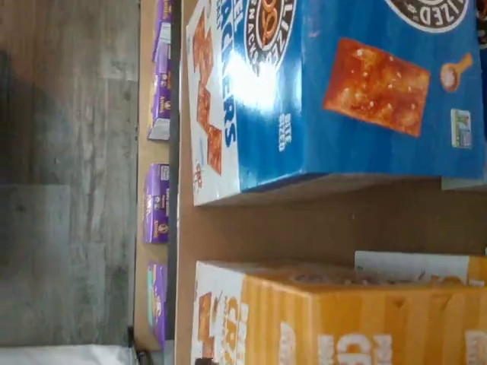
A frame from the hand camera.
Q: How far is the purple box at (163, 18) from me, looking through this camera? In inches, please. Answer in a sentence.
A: By my estimate, the purple box at (163, 18) is 32.6 inches from the camera.
